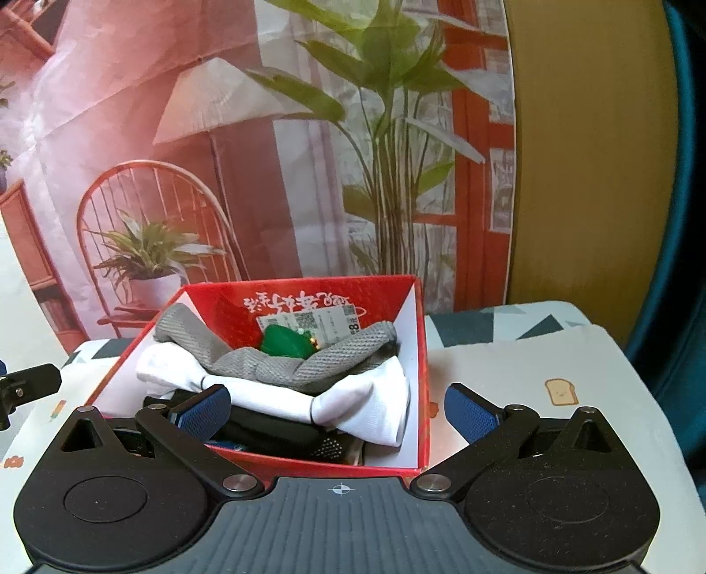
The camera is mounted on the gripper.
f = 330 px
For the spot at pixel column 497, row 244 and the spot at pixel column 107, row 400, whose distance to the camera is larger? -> That would be the spot at pixel column 497, row 244.
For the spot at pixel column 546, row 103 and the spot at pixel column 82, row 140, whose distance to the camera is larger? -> That would be the spot at pixel column 82, row 140.
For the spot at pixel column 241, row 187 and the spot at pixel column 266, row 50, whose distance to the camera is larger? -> That would be the spot at pixel column 241, row 187.
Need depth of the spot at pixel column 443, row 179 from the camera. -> About 19.0 in from the camera.
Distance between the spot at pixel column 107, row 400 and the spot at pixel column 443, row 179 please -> I'd say 21.6 in.
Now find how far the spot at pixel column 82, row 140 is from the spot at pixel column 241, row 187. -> Just about 15.0 in.
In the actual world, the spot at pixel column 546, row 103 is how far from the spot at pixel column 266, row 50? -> Around 17.3 in.
